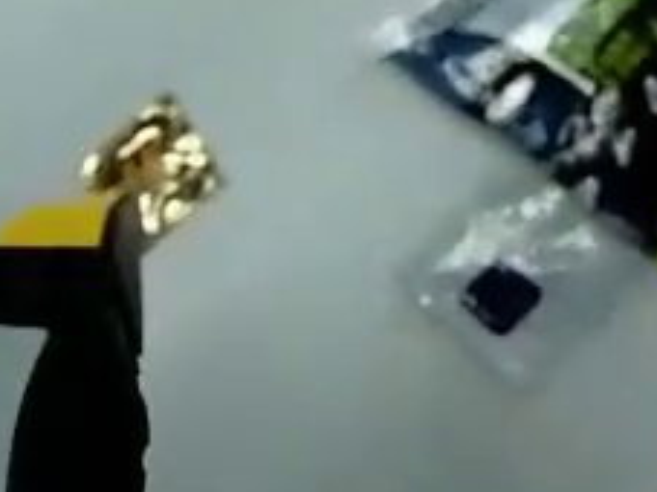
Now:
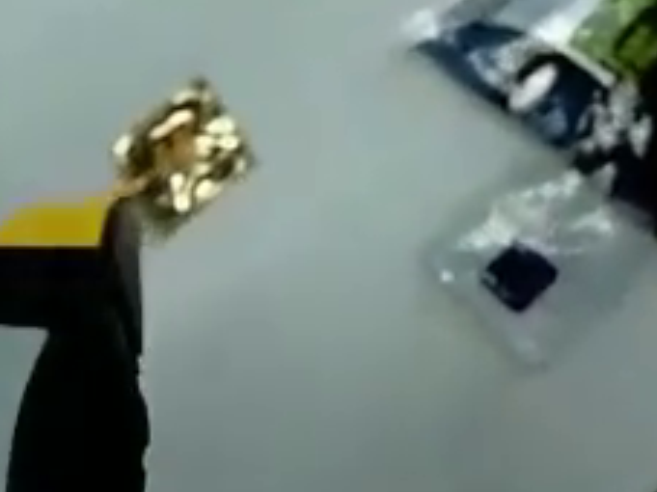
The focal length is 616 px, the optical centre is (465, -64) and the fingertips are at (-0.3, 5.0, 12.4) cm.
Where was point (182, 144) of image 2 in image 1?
[150, 162]
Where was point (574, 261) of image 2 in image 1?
[558, 279]
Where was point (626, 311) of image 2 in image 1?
[614, 329]
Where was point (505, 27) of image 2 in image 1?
[479, 34]
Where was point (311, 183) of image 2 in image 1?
[285, 200]
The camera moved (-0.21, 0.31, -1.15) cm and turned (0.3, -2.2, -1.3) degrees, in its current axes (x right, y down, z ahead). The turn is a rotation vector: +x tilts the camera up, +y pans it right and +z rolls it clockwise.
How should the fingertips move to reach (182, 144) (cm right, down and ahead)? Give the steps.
Match in image 1: (150, 162)
Lens distortion: too large to triangulate
Estimated depth ≈ 25.2 cm
Right of the camera ≈ -13.1 cm
Down from the camera ≈ 9.6 cm
Offset = (right, down, depth) - fingertips = (-13.1, 9.6, 25.2) - (-0.3, 5.0, 12.4) = (-12.8, 4.6, 12.8) cm
Is that point where the fingertips would close? no
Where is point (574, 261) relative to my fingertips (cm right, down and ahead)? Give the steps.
Match in image 1: (558, 279)
Lens distortion: too large to triangulate
Estimated depth ≈ 19.3 cm
Right of the camera ≈ 3.8 cm
Down from the camera ≈ 11.4 cm
Offset = (right, down, depth) - fingertips = (3.8, 11.4, 19.3) - (-0.3, 5.0, 12.4) = (4.1, 6.4, 6.9) cm
Is that point where the fingertips would close? no
